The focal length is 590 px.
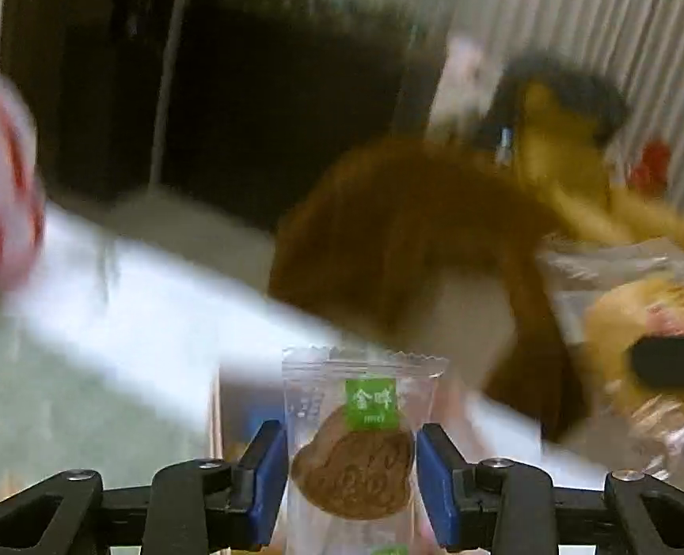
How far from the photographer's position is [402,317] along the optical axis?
0.887m

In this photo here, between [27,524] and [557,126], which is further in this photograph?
[557,126]

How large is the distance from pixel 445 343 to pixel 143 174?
6.671 ft

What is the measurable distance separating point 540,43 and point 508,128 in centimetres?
261.4

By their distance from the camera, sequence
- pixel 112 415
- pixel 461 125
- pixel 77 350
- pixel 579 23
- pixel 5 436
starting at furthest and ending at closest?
pixel 579 23, pixel 461 125, pixel 77 350, pixel 112 415, pixel 5 436

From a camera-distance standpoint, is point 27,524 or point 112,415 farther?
point 112,415

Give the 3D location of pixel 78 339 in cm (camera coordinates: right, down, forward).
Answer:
(-23.7, 5.5, 49.6)

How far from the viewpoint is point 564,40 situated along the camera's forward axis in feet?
13.459

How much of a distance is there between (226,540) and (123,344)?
0.447 m

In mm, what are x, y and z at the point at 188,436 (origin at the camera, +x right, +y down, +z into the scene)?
(-119, 122, 436)

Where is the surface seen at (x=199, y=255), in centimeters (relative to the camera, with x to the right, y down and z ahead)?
(-53.8, -8.4, 220.7)

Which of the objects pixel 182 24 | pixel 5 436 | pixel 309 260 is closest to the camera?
pixel 5 436

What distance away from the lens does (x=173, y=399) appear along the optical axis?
1.531ft

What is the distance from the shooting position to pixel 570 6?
3974 mm

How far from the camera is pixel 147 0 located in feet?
6.852

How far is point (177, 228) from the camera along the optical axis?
91.93 inches

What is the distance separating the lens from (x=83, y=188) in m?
2.396

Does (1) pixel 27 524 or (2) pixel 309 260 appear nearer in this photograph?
(1) pixel 27 524

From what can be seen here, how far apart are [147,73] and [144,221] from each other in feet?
2.052

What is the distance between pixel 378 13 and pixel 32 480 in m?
2.066

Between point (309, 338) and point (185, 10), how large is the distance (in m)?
2.055

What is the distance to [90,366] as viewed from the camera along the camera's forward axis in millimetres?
471

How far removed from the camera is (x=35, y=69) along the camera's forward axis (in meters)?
2.564
